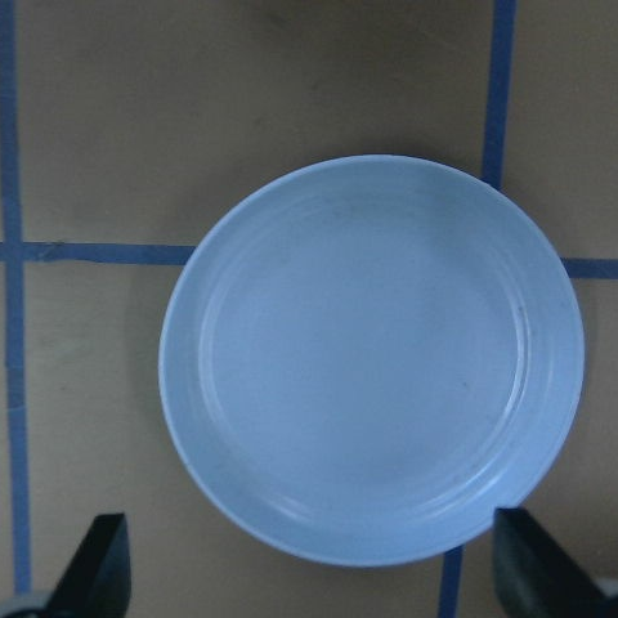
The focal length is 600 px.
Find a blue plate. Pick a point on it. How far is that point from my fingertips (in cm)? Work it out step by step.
Where the fingertips would meet: at (306, 524), depth ≈ 16.0 cm
Blue plate: at (372, 340), depth ≈ 30.3 cm
Ahead = object depth - fingertip depth = 30.3 - 16.0 = 14.3 cm
Right of the fingertips ≈ 4.4 cm
Down from the fingertips ≈ -4.2 cm
Distance = √(ahead² + right² + down²) = √(14.3² + 4.4² + (-4.2)²) = 15.5 cm
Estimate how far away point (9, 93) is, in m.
0.296
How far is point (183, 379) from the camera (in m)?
0.299
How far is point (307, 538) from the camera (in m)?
0.306
